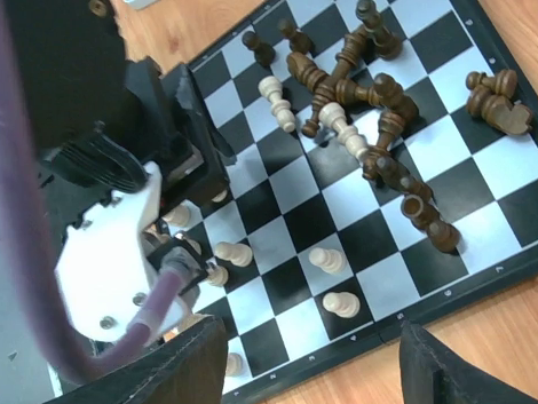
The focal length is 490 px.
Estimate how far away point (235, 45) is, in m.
0.387
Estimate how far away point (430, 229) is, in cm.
28.0
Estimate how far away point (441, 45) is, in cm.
30.9
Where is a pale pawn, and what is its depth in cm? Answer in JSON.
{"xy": [269, 86], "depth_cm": 34.6}
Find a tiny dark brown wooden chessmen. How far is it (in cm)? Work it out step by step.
Pixel: (255, 45)
Opposite edges: (242, 37), (272, 60)
Size in the image = sqrt((272 - 242)^2 + (60 - 37)^2) = 38 px
Physical size: about 2.7 cm
Distance = focal length * physical size / size in the image = 490 * 2.7 / 38 = 34.8 cm
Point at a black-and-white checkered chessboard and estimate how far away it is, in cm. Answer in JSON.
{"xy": [515, 195], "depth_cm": 27.6}
